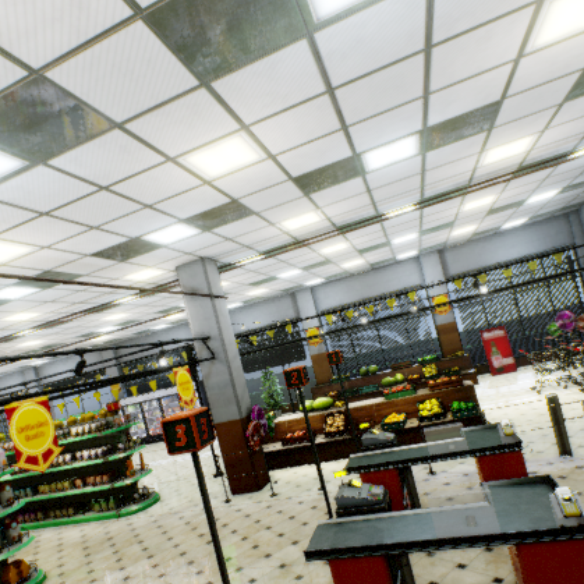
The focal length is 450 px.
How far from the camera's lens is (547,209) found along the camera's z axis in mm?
14860

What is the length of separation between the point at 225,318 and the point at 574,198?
1128cm

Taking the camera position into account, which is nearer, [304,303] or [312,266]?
[312,266]

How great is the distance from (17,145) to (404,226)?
930 cm

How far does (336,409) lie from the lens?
36.2 ft

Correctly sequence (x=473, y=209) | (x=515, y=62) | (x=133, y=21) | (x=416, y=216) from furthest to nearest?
(x=473, y=209), (x=416, y=216), (x=515, y=62), (x=133, y=21)

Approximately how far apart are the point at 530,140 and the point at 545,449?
5.09 metres

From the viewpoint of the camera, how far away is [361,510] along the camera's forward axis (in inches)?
163

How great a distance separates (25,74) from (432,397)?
956 cm

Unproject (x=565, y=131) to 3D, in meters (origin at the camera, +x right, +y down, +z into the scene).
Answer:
(4.26, -2.43, 7.65)

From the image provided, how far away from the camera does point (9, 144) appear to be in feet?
12.7

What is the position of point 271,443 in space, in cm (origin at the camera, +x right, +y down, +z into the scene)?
(-55, 394, 1100)

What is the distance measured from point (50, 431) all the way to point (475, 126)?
655cm

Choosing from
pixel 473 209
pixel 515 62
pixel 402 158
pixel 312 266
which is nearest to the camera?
pixel 515 62

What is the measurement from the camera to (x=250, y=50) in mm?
3639

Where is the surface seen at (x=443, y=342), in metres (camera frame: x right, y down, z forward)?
(5.75, 2.04, 17.25)

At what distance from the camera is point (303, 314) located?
18.8 metres

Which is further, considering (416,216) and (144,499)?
(416,216)

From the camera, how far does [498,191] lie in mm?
10556

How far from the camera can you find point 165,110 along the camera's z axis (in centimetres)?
406

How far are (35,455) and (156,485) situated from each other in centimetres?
771

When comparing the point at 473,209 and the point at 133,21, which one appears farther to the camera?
the point at 473,209

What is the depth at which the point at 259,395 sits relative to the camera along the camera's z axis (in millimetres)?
19526
